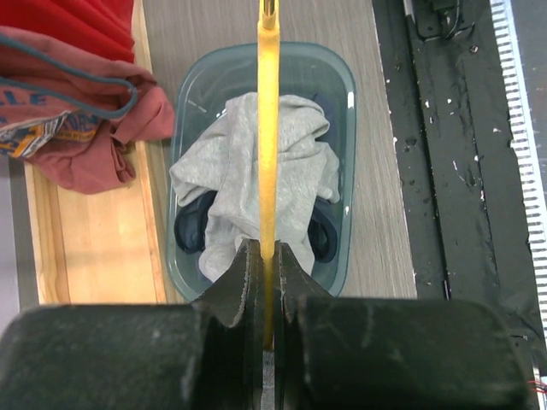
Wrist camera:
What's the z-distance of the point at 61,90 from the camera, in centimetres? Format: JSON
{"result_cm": 34.4}
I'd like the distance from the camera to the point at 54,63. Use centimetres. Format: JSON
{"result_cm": 31.5}
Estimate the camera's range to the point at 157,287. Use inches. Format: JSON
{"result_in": 19.6}
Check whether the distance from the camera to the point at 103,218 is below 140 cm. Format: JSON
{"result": true}
